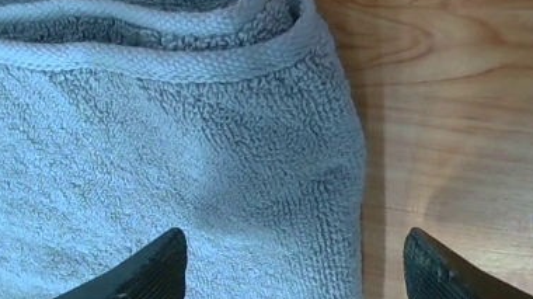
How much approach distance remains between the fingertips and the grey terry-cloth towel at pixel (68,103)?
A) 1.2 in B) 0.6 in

A

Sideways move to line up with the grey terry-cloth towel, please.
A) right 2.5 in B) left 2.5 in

B

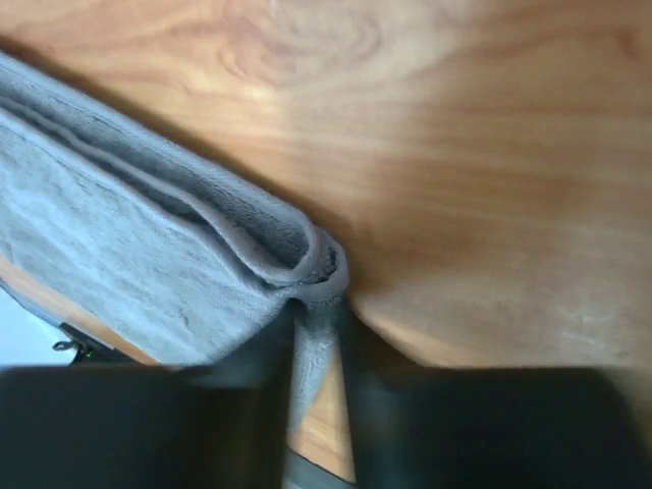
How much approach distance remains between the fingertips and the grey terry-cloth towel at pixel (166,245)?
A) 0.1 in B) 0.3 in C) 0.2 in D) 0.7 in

D

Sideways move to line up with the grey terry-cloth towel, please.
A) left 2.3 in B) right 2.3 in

A

